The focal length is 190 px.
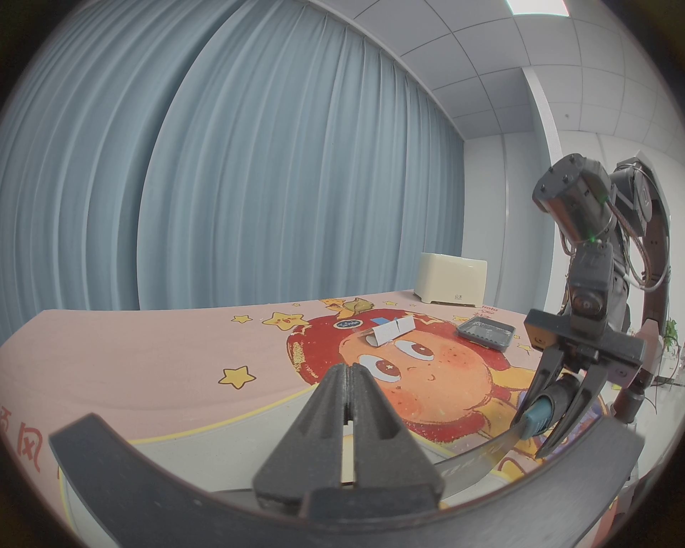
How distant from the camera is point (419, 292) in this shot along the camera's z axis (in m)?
0.592

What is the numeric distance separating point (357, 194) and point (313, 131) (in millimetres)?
464

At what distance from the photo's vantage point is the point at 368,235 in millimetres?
1226

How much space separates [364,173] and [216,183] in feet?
2.844

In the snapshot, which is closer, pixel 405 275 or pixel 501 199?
pixel 405 275

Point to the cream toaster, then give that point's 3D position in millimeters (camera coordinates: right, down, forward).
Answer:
(451, 279), at (346, 20, 531)

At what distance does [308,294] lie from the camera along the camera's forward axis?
1.020 m

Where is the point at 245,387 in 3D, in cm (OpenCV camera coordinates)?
(-9.1, 10.8, 14.6)

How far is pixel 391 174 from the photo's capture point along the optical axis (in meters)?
1.264

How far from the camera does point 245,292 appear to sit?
2.640ft

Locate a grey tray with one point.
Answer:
(485, 332)

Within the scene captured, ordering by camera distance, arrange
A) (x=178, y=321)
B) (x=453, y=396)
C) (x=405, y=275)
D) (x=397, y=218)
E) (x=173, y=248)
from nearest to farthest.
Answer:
(x=453, y=396), (x=178, y=321), (x=173, y=248), (x=397, y=218), (x=405, y=275)

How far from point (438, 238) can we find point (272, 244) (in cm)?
171.7

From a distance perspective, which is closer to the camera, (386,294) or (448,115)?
(386,294)

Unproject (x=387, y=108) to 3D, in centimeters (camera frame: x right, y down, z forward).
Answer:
(36.5, -130.3, 113.6)

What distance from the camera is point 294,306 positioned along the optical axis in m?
0.406

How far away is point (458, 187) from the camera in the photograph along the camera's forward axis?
81.78 inches

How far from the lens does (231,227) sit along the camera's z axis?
2.409ft

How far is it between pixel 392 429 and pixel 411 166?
177.1 centimetres
